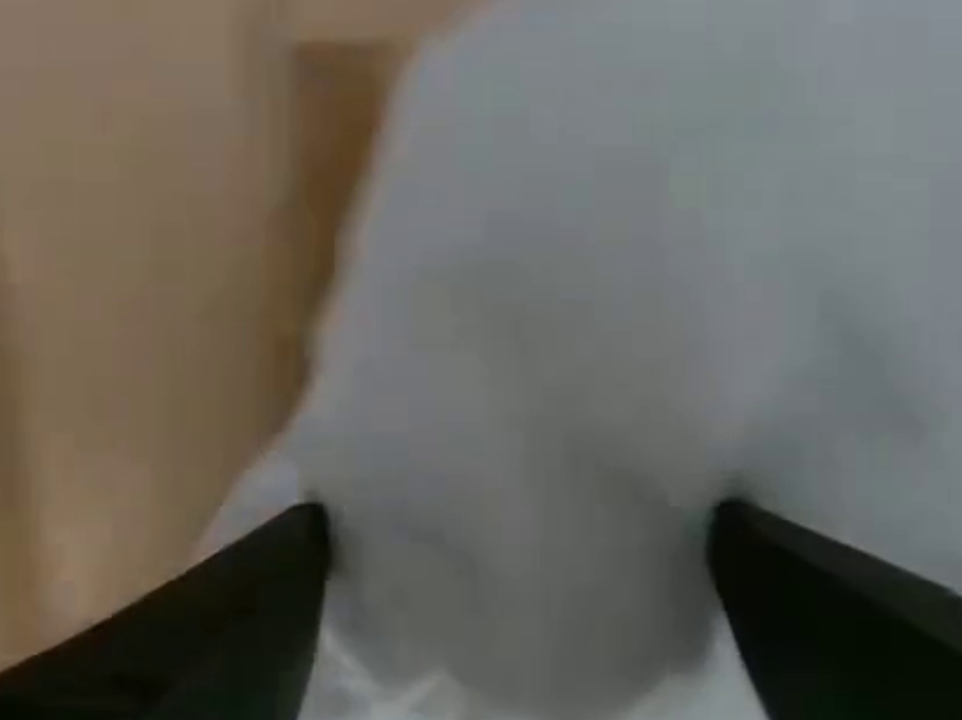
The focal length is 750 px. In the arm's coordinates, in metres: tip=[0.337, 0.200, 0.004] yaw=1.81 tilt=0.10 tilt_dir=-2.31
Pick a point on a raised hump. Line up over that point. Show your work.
Raised hump: at (517, 521)
Spot straight below the gripper: (521, 534)
Offset right in the picture ≈ 0.000 m
Offset up in the picture ≈ 0.002 m
Picture right, in the arm's axes = (cos(yaw), sin(yaw)) = (cos(1.81), sin(1.81)) = (-0.237, 0.972)
Picture up, in the arm's axes = (-sin(yaw), cos(yaw)) = (-0.972, -0.237)
Move = offset right × picture right + offset up × picture up = 0.000 × (-0.237, 0.972) + 0.002 × (-0.972, -0.237) = (-0.002, 0.000) m
New position = tip + move = (0.337, 0.200) + (-0.002, 0.000) = (0.335, 0.200) m
Distance to move = √((-0.002)² + 0.000²) = 0.002 m
Lined up before moving (within 0.02 m)? 0.002 < 0.02, so yes
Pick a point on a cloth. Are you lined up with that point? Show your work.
Cloth: at (633, 265)
Spot straight below the gripper: (521, 534)
Offset right in the picture ≈ 0.014 m
Offset up in the picture ≈ 0.039 m
Picture right, in the arm's axes = (cos(yaw), sin(yaw)) = (cos(1.81), sin(1.81)) = (-0.237, 0.972)
Picture up, in the arm's axes = (-sin(yaw), cos(yaw)) = (-0.972, -0.237)
Move = offset right × picture right + offset up × picture up = 0.014 × (-0.237, 0.972) + 0.039 × (-0.972, -0.237) = (-0.041, 0.004) m
New position = tip + move = (0.337, 0.200) + (-0.041, 0.004) = (0.296, 0.204) m
Distance to move = √((-0.041)² + 0.004²) = 0.041 m
Lined up (within 0.02 m)? 0.041 ≥ 0.02, so no
